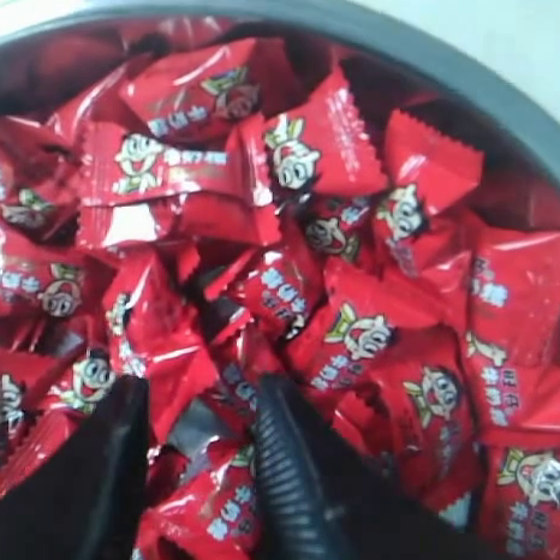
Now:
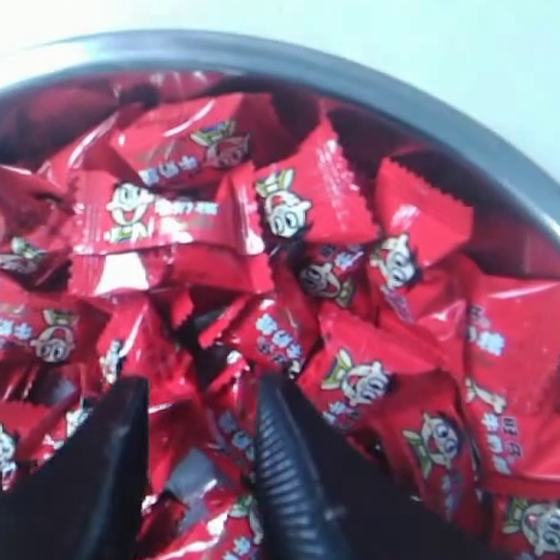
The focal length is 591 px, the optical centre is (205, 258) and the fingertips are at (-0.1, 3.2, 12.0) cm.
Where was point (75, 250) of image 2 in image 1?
[83, 202]
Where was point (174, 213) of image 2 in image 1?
[183, 162]
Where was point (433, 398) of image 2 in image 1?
[434, 352]
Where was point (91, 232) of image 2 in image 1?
[100, 183]
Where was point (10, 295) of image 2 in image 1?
[17, 248]
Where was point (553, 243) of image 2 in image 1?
[559, 191]
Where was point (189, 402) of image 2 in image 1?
[193, 354]
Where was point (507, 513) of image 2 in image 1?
[503, 465]
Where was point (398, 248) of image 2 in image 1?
[405, 198]
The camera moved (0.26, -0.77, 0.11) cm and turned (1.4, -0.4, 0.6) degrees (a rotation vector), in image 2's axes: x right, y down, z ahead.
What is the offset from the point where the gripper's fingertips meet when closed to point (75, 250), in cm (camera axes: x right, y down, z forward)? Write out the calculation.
In image 1: (83, 202)
Lens distortion: small
With the camera's turn undone = (83, 202) rotated by (-1.4, 0.4, -0.6) degrees = (87, 218)
Parallax in y = 218 − 250 = -32 px
Pixels from centre = 218 − 258 = -40 px
Depth = (focal length × move down − pixels from centre × move ahead) ÷ parallax = (591 × (-0.77) − (-40) × 0.11) ÷ (-32) = (-455.07 − (-4.4)) ÷ (-32) = -450.67 ÷ (-32) = 14.1 cm
Right of the camera = (x − centre x) × depth ÷ focal length = (75 − 205) × 14.1 ÷ 591 = -3.1 cm
Down from the camera = (y − centre y) × depth ÷ focal length = (250 − 258) × 14.1 ÷ 591 = -0.2 cm
Offset = (right, down, depth) − fingertips = (-3.1, -0.2, 14.1) − (-0.1, 3.2, 12.0) = (-3.0, -3.4, 2.1) cm
Would closing now pinch that exact spot? no
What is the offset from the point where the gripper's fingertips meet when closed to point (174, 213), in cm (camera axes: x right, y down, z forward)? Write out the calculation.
In image 1: (183, 162)
Lens distortion: small
With the camera's turn undone = (183, 162) rotated by (-1.4, 0.4, -0.6) degrees = (186, 177)
Parallax in y = 177 − 213 = -36 px
Pixels from centre = 177 − 258 = -81 px
Depth = (focal length × move down − pixels from centre × move ahead) ÷ parallax = (591 × (-0.77) − (-81) × 0.11) ÷ (-36) = (-455.07 − (-8.91)) ÷ (-36) = -446.16 ÷ (-36) = 12.4 cm
Right of the camera = (x − centre x) × depth ÷ focal length = (174 − 205) × 12.4 ÷ 591 = -0.7 cm
Down from the camera = (y − centre y) × depth ÷ focal length = (213 − 258) × 12.4 ÷ 591 = -0.9 cm
Offset = (right, down, depth) − fingertips = (-0.7, -0.9, 12.4) − (-0.1, 3.2, 12.0) = (-0.6, -4.1, 0.4) cm
Would closing now pinch that exact spot? no
